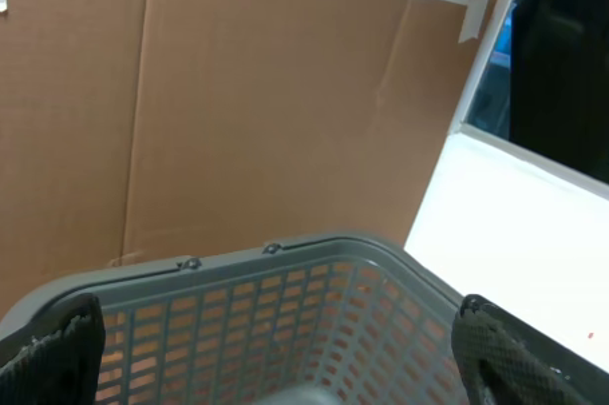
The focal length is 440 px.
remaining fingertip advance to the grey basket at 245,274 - 0.290 meters
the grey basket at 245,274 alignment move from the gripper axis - left: 0.032 meters, down: 0.233 meters
